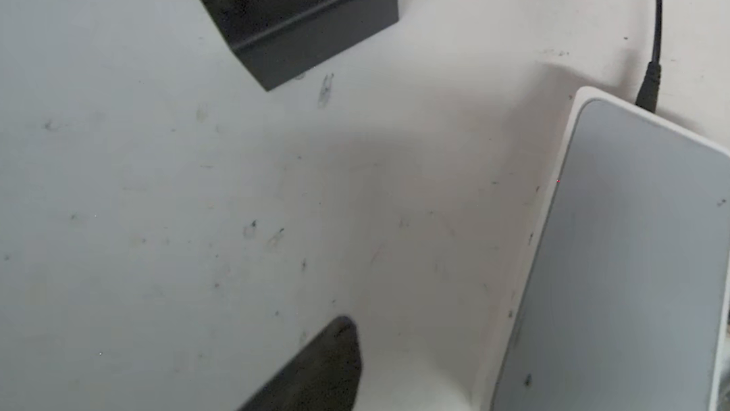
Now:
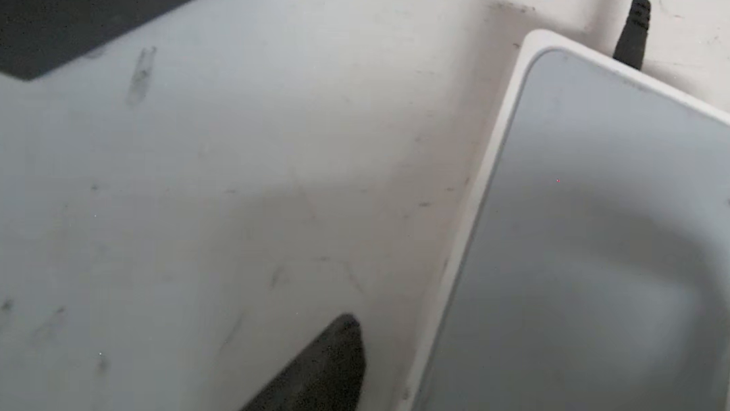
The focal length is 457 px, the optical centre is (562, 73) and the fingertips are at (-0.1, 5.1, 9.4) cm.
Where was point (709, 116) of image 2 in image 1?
[705, 146]
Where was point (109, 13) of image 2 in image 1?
[317, 52]
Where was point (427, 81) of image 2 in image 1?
[500, 103]
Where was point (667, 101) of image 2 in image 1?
[674, 135]
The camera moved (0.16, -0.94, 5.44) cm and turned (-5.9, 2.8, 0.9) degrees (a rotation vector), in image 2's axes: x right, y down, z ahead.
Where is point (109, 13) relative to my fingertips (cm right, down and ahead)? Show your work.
In image 1: (317, 52)
Lens distortion: small
Corrected for the turn = (317, 52) rotated by (5.9, -2.8, -0.9) degrees = (284, 7)
Shift in x = 284 - 109 = 175 px
Pixels from centre = 284 - 562 = -278 px
Depth = (focal length * move right - pixels from centre * move ahead) / shift = (457 * 0.16 - (-278) * 5.44) / 175 = (73.12 - (-1512.32)) / 175 = 1585.44 / 175 = 9.1 cm
Right of the camera = (x - centre x) * depth / focal length = (109 - 562) * 9.1 / 457 = -9.0 cm
Down from the camera = (y - centre y) * depth / focal length = (13 - 73) * 9.1 / 457 = -1.2 cm
From the fingertips = (right, down, depth) - fingertips = (-9.0, -1.2, 9.1) - (-0.1, 5.1, 9.4) = (-8.9, -6.3, -0.3) cm
Between the fingers? no
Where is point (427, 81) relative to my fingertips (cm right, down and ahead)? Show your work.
In image 1: (500, 103)
Lens distortion: small
Corrected for the turn = (500, 103) rotated by (5.9, -2.8, -0.9) degrees = (477, 57)
Shift in x = 477 - 427 = 50 px
Pixels from centre = 477 - 562 = -85 px
Depth = (focal length * move right - pixels from centre * move ahead) / shift = (457 * 0.16 - (-85) * 5.44) / 50 = (73.12 - (-462.4)) / 50 = 535.52 / 50 = 10.7 cm
Right of the camera = (x - centre x) * depth / focal length = (427 - 562) * 10.7 / 457 = -3.2 cm
Down from the camera = (y - centre y) * depth / focal length = (81 - 73) * 10.7 / 457 = 0.2 cm
From the fingertips = (right, down, depth) - fingertips = (-3.2, 0.2, 10.7) - (-0.1, 5.1, 9.4) = (-3.1, -4.9, 1.3) cm
Between the fingers? no
